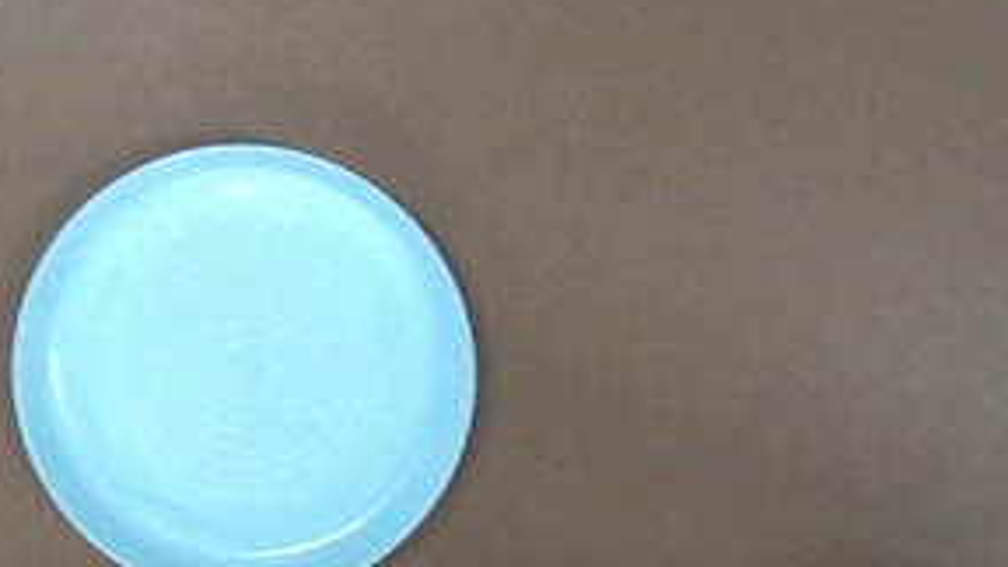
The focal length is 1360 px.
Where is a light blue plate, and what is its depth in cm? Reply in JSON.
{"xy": [246, 341], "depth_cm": 55.6}
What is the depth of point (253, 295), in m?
0.55
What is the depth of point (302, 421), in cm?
55.9
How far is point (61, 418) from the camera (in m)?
0.56
